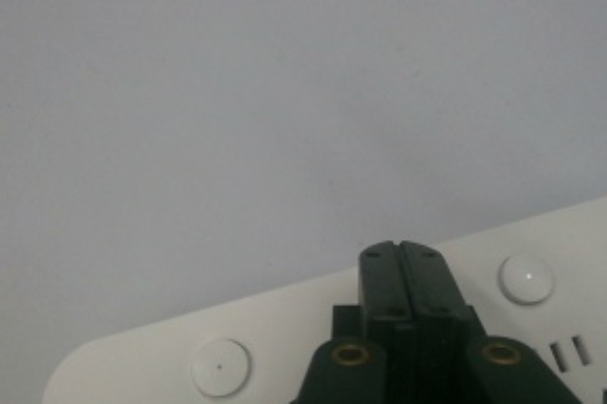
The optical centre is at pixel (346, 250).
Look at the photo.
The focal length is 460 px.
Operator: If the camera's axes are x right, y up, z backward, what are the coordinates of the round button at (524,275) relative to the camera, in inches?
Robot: (1.9, -0.3, -4.8)
